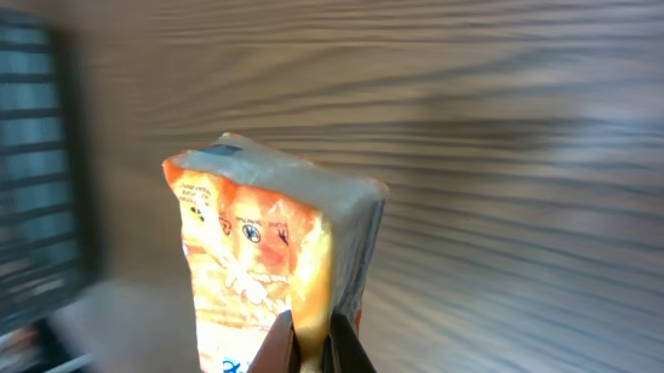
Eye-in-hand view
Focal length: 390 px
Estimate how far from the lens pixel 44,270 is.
Approx. 0.436 m.
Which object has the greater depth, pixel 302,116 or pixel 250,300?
Pixel 302,116.
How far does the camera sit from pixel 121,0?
Approx. 0.351 m.
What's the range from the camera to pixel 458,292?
Approx. 0.183 m.
